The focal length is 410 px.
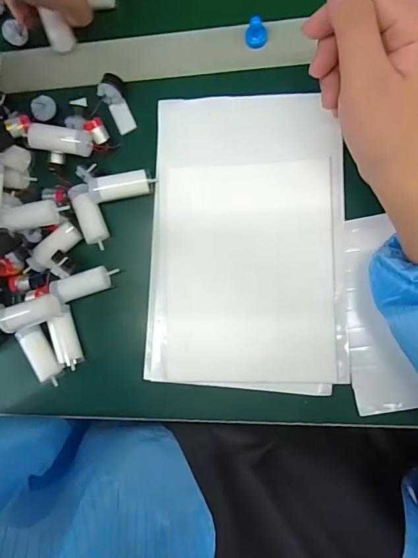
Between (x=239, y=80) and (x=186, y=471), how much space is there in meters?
0.311

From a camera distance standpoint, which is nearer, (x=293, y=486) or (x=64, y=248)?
(x=293, y=486)

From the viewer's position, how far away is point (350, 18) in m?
0.233

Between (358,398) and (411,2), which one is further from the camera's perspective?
(358,398)

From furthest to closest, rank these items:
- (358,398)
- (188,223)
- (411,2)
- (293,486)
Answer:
(188,223) → (358,398) → (293,486) → (411,2)

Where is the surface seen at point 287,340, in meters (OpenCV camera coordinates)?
(0.063, 0.049, 0.333)

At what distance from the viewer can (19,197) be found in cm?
37.0

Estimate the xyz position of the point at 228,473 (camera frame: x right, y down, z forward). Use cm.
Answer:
(1.3, 13.5, 28.4)

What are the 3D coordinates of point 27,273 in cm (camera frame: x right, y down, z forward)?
(-15.8, -0.5, 35.6)

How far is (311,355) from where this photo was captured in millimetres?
325

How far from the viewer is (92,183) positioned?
0.336 meters

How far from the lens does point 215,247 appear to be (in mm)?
348

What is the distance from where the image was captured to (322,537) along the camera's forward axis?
0.238 m

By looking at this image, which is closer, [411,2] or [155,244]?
[411,2]

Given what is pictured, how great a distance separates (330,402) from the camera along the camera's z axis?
0.318 meters

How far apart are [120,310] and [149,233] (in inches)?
2.75

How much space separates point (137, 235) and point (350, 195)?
6.99 inches

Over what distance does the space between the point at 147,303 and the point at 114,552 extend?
188 millimetres

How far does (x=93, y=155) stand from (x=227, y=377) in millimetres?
218

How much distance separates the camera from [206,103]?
13.64 inches

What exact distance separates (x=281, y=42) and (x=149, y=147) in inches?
5.59

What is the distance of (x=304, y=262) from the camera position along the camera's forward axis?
1.095 feet

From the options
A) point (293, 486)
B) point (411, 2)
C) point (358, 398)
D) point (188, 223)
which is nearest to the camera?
point (411, 2)
